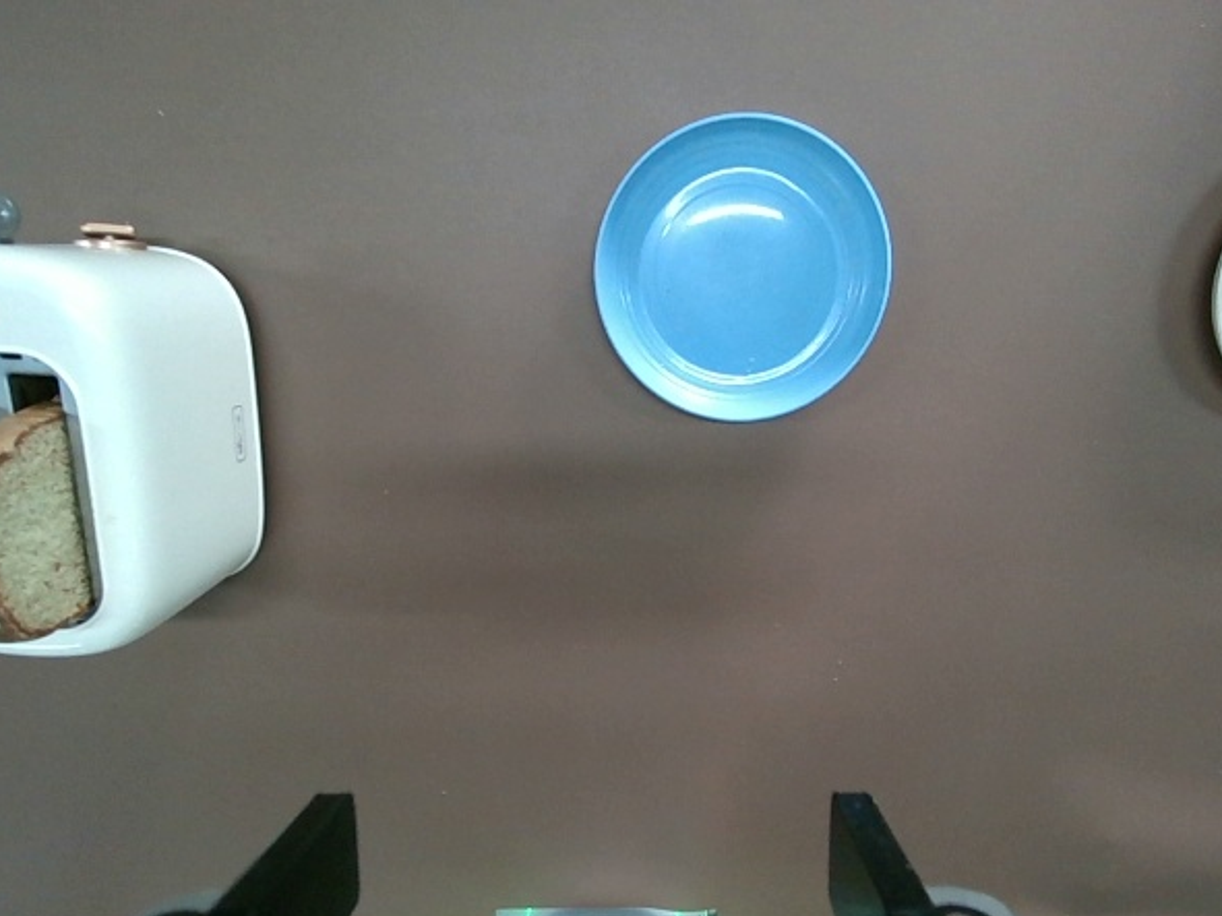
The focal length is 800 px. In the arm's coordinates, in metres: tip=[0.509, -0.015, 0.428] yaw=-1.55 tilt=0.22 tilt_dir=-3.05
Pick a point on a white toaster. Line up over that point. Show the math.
White toaster: pixel (118, 325)
Spot straight below the gripper: (623, 406)
Error right in the picture ≈ -0.261 m
Error up in the picture ≈ 0.076 m
Picture right, in the arm's axes = (cos(yaw), sin(yaw)) = (cos(-1.55), sin(-1.55)) = (0.021, -1.000)
Picture up, in the arm's axes = (-sin(yaw), cos(yaw)) = (1.000, 0.021)
Move = error right × picture right + error up × picture up = -0.261 × (0.021, -1.000) + 0.076 × (1.000, 0.021) = (0.071, 0.263) m
New position = tip + move = (0.509, -0.015) + (0.071, 0.263) = (0.580, 0.248) m
Distance to move = √(0.071² + 0.263²) = 0.272 m
Lined up to begin with (within 0.02 m)? 0.272 ≥ 0.02, so no
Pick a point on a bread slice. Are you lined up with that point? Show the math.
Bread slice: pixel (36, 590)
Spot straight below the gripper: (623, 406)
Error right in the picture ≈ -0.292 m
Error up in the picture ≈ -0.047 m
Picture right, in the arm's axes = (cos(yaw), sin(yaw)) = (cos(-1.55), sin(-1.55)) = (0.021, -1.000)
Picture up, in the arm's axes = (-sin(yaw), cos(yaw)) = (1.000, 0.021)
Move = error right × picture right + error up × picture up = -0.292 × (0.021, -1.000) + (-0.047) × (1.000, 0.021) = (-0.053, 0.291) m
New position = tip + move = (0.509, -0.015) + (-0.053, 0.291) = (0.456, 0.276) m
Distance to move = √((-0.053)² + 0.291²) = 0.296 m
Lined up (within 0.02 m)? 0.296 ≥ 0.02, so no
